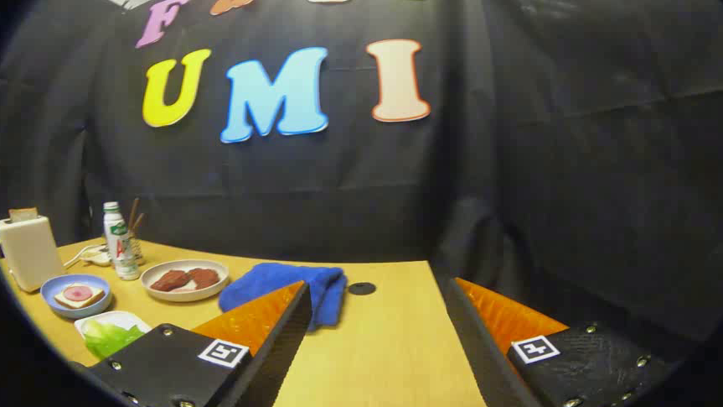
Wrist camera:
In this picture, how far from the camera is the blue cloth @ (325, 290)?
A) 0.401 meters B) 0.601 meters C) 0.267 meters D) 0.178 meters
A) 0.401 meters
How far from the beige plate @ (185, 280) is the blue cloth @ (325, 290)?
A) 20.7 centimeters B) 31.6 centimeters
B) 31.6 centimeters
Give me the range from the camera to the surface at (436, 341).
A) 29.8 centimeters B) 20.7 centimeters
A) 29.8 centimeters
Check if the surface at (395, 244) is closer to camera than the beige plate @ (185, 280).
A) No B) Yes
A) No
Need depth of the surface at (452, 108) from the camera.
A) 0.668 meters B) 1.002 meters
A) 0.668 meters
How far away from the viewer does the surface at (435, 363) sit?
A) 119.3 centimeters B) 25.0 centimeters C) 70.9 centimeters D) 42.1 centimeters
B) 25.0 centimeters
